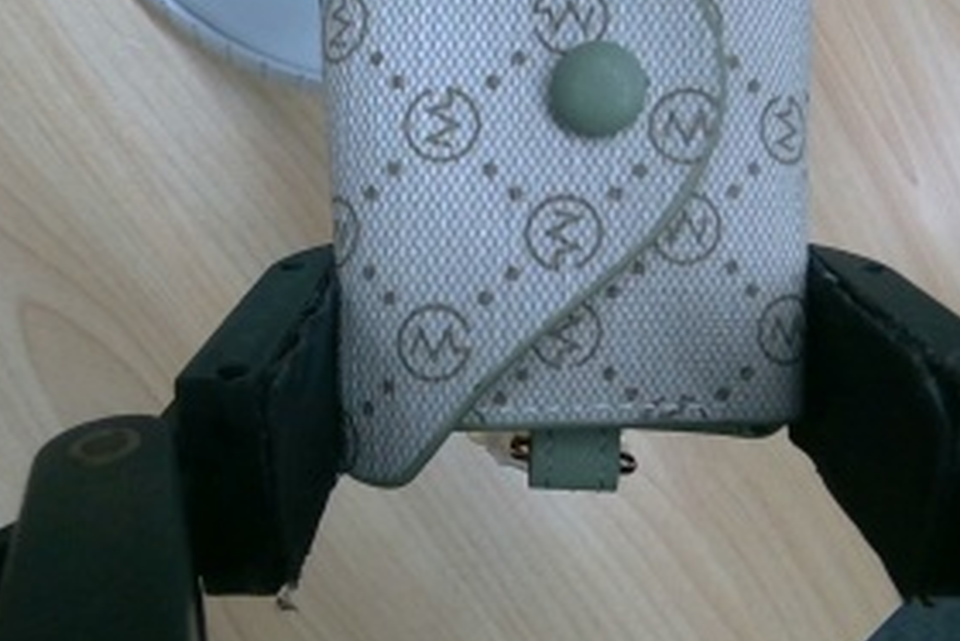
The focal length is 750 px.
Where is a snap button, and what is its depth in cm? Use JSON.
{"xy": [598, 90], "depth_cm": 7.7}
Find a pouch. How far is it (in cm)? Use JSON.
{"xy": [564, 145], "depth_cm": 8.0}
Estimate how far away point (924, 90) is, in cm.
29.7
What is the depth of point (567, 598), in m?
0.246
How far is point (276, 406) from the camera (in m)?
0.067
